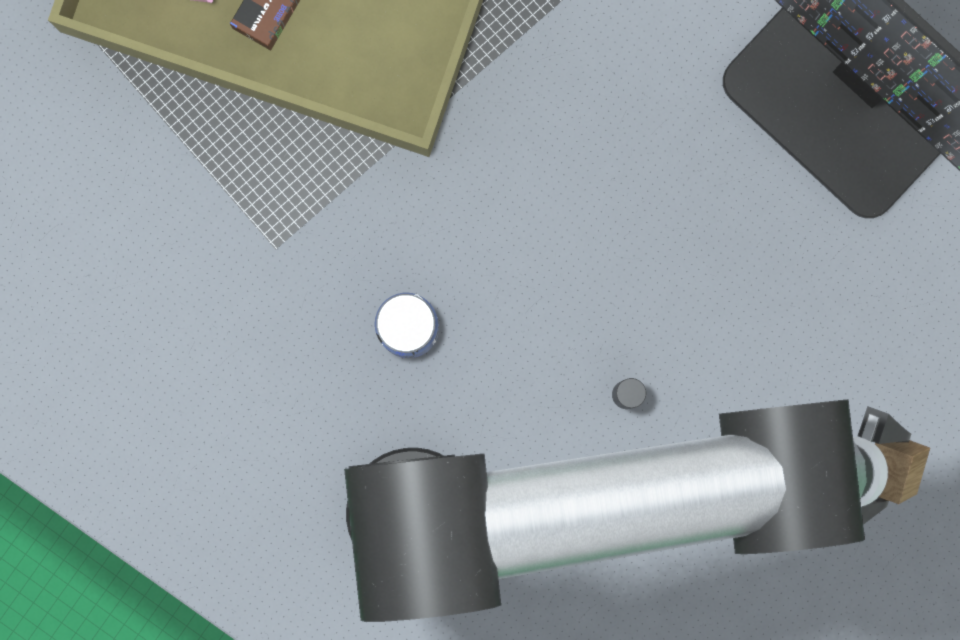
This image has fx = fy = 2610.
Operator: I'm trying to figure out if the block seen at column 903, row 469 or point column 214, row 568 is closer to the camera. Which?
Robot: the block seen at column 903, row 469
Operator: I'd like to know which is nearer the camera: point column 644, row 500 or point column 765, row 405.
Robot: point column 644, row 500
Operator: is the cylinder seen at column 629, row 393 closer than 2 m to the camera
Yes or no?
Robot: no
Operator: Looking at this photo, is point column 901, row 391 or point column 98, row 555 farther from where the picture was taken?
Robot: point column 98, row 555
Operator: depth of the jar seen at column 407, row 325
Give it in meters.
Robot: 2.6 m
Operator: the depth at point column 915, row 337, in meters?
Robot: 2.7 m
Operator: Looking at this photo, what's the depth of point column 282, row 269, in meters?
Robot: 2.7 m
